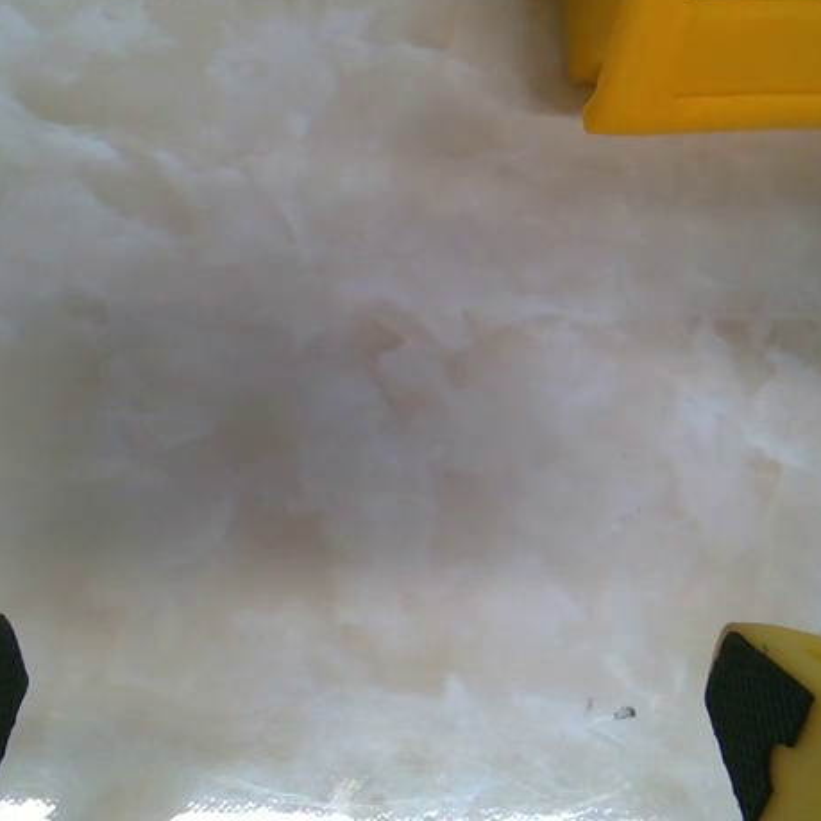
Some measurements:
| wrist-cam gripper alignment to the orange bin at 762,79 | Right 9 cm, up 7 cm |
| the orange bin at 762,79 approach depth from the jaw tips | 10 cm |
